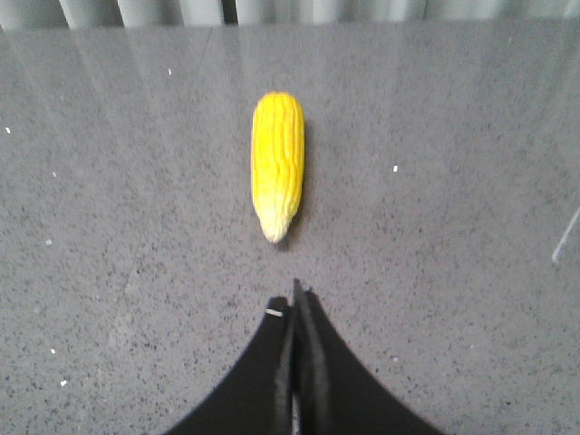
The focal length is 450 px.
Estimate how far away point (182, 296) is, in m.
0.340
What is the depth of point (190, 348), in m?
0.312
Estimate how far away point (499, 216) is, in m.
0.386
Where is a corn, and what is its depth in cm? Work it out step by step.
Position in the image: (278, 118)
Endpoints: (251, 167), (303, 167)
Apparent span = 303 - 251 = 52 px
Actual span ≈ 4.5 cm
Depth = focal length · actual span / apparent span = 450 · 4.5 / 52 = 38.9 cm
